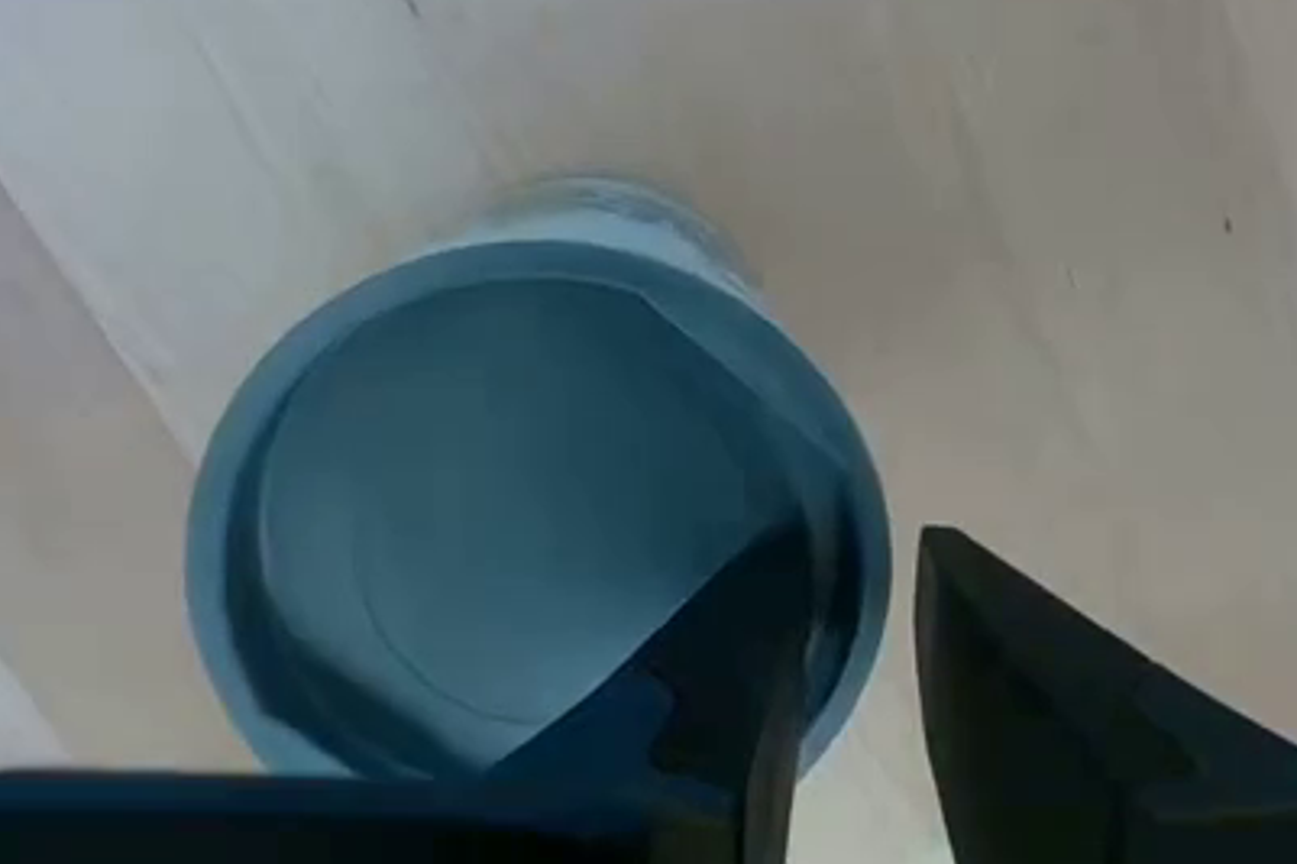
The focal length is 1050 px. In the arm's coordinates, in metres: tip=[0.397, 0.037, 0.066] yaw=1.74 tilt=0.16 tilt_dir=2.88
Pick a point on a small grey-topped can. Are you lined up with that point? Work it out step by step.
Small grey-topped can: pixel (538, 422)
Going straight down, the gripper lands at: (850, 571)
Error right in the image: about -0.032 m
Error up in the image: about 0.015 m
Image right, in the arm's axes = (cos(yaw), sin(yaw)) = (cos(1.74), sin(1.74)) = (-0.168, 0.986)
Image up, in the arm's axes = (-sin(yaw), cos(yaw)) = (-0.986, -0.168)
Move = error right * image right + error up * image up = -0.032 * (-0.168, 0.986) + 0.015 * (-0.986, -0.168) = (-0.009, -0.034) m
Target = tip + move = (0.397, 0.037) + (-0.009, -0.034) = (0.388, 0.003) m
Distance to move = sqrt((-0.009)^2 + (-0.034)^2) = 0.035 m
Lined up (within 0.02 m)? 0.035 >= 0.02, so no
